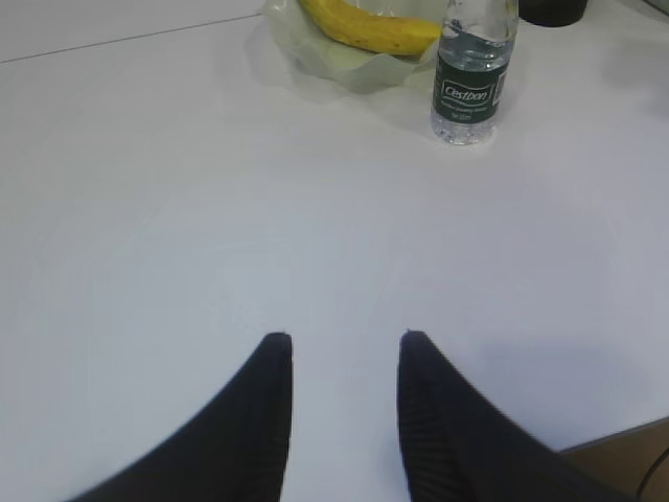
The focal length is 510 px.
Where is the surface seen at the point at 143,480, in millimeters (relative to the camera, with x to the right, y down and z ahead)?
(-24, 31, 65)

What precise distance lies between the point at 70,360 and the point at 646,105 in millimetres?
553

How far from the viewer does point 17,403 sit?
35.3cm

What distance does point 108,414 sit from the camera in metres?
0.344

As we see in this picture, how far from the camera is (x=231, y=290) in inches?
15.65

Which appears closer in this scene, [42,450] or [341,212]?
[42,450]

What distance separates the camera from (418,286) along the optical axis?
1.274 feet

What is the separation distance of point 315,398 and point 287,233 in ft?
0.470

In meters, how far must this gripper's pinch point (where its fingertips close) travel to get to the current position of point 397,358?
0.242

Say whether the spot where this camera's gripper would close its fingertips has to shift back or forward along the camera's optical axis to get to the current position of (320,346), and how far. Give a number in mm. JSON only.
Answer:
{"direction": "forward", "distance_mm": 242}

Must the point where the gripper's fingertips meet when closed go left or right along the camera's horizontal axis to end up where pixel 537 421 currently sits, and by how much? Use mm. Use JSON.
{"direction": "right", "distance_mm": 123}

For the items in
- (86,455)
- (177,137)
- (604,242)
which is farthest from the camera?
(177,137)

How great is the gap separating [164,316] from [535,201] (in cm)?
31.3

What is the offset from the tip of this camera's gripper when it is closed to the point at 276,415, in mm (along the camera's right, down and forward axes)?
(-13, 2, -25)

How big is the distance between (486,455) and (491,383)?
288mm

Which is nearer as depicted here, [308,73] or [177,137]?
[177,137]

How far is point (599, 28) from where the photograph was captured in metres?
0.593

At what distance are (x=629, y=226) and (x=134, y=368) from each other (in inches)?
15.37

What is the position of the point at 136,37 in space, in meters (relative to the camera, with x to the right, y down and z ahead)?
(-0.244, -0.242, 0.638)

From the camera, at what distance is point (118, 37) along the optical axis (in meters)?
0.641

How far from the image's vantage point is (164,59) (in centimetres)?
60.3

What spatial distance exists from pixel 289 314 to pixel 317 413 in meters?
0.077

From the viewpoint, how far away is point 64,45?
0.634 metres

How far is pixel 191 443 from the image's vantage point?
7.5 centimetres

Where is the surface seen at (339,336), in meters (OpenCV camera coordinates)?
(0.003, 0.073, 0.367)

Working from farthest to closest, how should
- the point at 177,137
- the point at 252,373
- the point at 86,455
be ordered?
1. the point at 177,137
2. the point at 86,455
3. the point at 252,373

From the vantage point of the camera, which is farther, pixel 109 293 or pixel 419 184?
pixel 419 184
